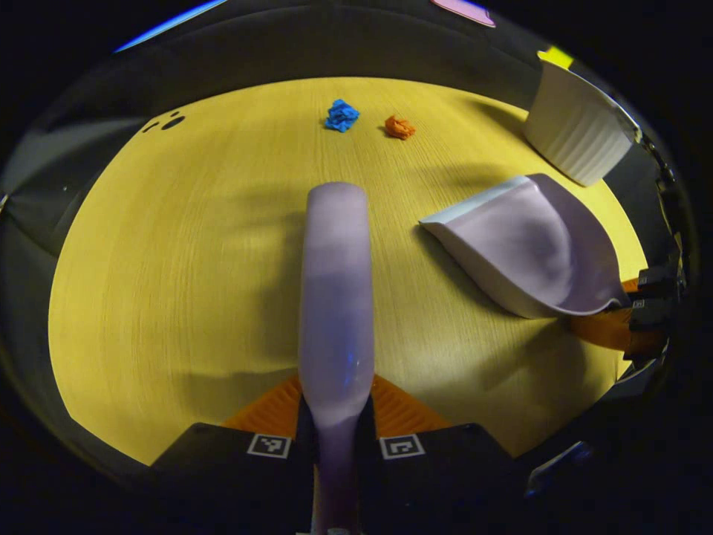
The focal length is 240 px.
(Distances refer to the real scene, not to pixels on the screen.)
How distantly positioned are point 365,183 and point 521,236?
0.167 metres

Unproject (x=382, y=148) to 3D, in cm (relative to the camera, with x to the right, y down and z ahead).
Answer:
(3.2, -15.1, 23.4)

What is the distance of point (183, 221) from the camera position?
7.05 inches

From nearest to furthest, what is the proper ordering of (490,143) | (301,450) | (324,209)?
(301,450)
(324,209)
(490,143)

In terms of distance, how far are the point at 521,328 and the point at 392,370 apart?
0.120 m

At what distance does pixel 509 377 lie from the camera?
0.143m

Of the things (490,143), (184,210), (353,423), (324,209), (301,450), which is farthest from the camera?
(490,143)

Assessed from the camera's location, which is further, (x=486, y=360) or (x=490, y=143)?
(x=490, y=143)

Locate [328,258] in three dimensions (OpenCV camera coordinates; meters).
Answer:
(-0.014, -0.005, 0.120)

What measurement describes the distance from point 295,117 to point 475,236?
0.916ft

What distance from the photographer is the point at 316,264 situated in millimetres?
120

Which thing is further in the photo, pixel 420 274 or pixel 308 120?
pixel 308 120

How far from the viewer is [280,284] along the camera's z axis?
0.533ft

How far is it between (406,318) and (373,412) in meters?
0.083

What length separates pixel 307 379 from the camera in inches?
3.91

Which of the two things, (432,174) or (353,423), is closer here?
(353,423)

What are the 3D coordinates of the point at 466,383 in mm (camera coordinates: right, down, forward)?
(84, 95, 142)

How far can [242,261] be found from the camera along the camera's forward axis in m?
0.167

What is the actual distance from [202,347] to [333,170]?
210 millimetres

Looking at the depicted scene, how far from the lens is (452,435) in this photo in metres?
0.063

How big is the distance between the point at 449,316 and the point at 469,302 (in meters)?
0.022

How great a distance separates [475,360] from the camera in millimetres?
150

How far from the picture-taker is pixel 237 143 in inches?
8.93
